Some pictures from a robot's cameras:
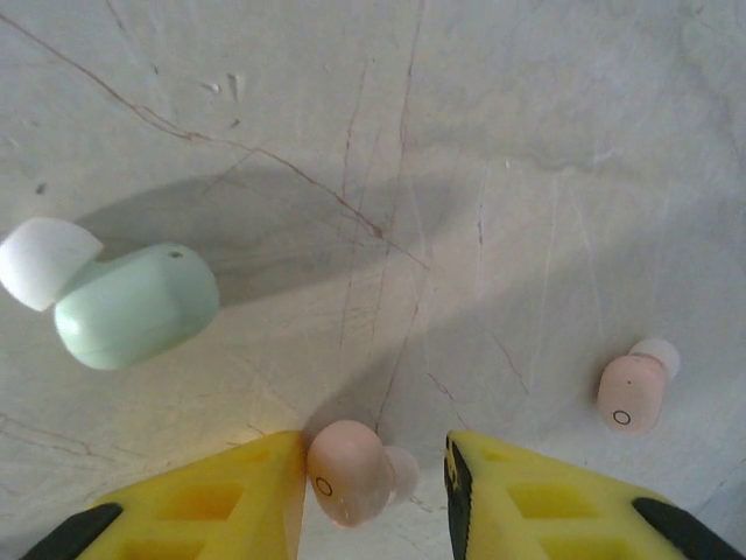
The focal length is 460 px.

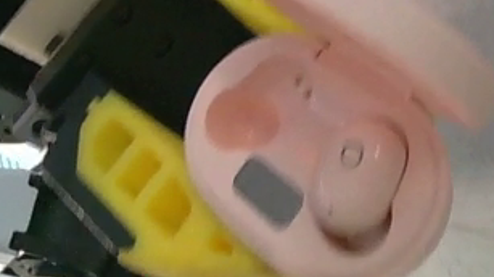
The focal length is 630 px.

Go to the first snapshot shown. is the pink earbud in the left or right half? right
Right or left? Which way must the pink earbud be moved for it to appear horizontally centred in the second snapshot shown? left
